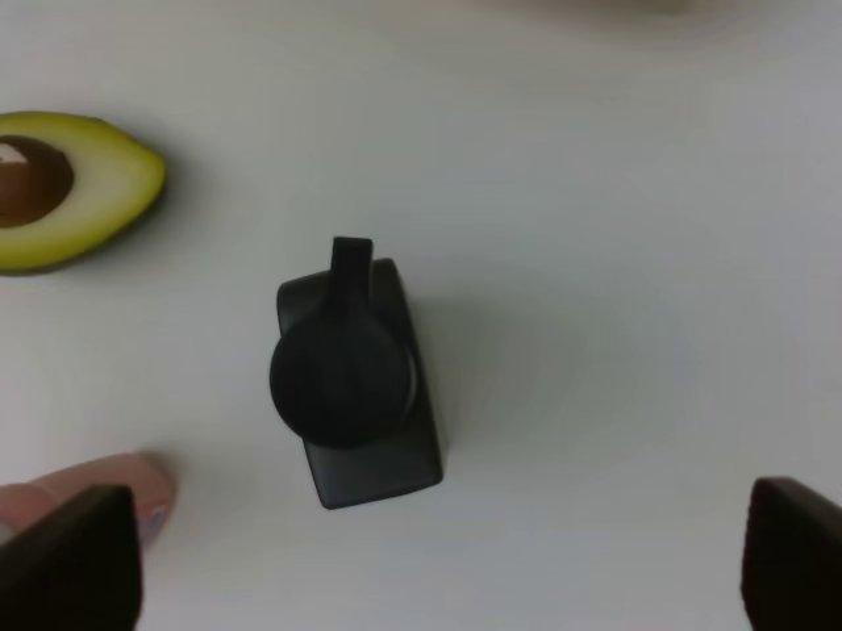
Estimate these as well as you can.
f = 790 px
- Estimate how far the halved green avocado seen at [79, 197] sits to the left or right of the gripper tips. Report lengths in cm. No need to be exact. Answer in JSON. Use signs: + is right.
- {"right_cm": -13}
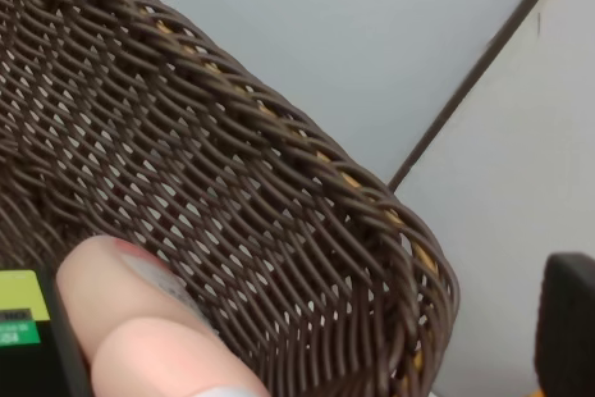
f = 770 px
- Estimate how far the pink spray bottle seen at [154, 327] sits to the left or right of the gripper tips. Report lengths in cm. No need to be exact. Answer in JSON. Positive means right.
- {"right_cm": -2}
